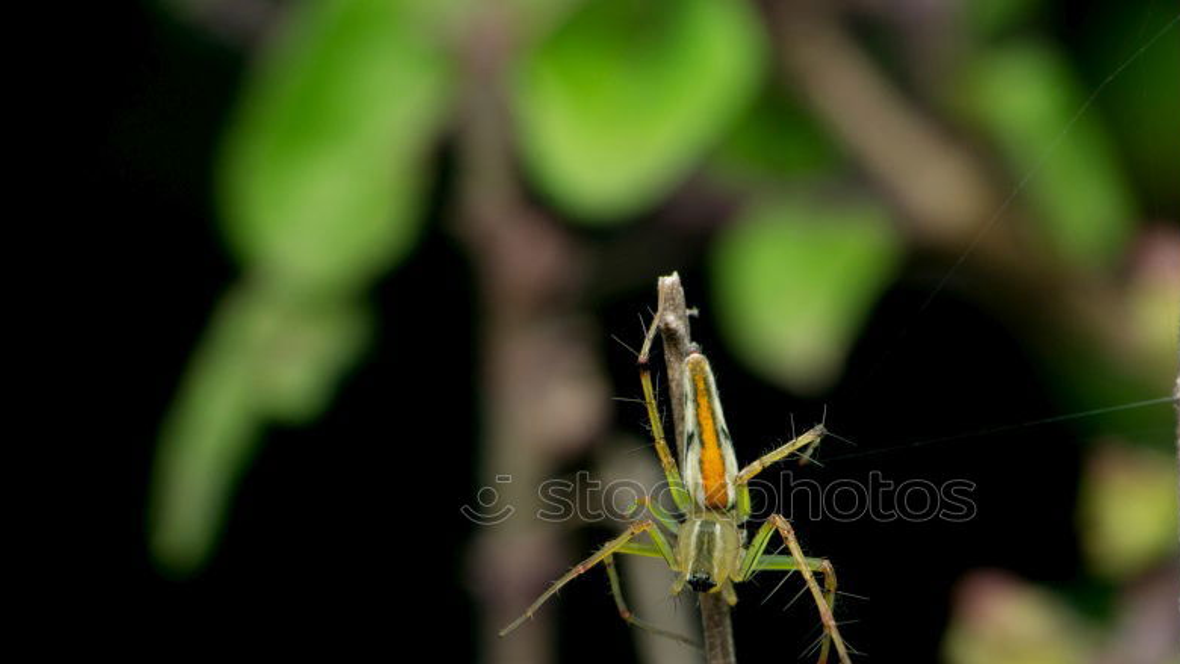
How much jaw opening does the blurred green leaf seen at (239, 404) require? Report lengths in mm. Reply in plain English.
I'd say 7 mm.
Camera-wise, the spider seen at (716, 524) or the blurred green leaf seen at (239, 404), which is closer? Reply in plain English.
The spider is closest.
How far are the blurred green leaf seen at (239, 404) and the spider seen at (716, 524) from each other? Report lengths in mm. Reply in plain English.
Estimated: 50 mm.
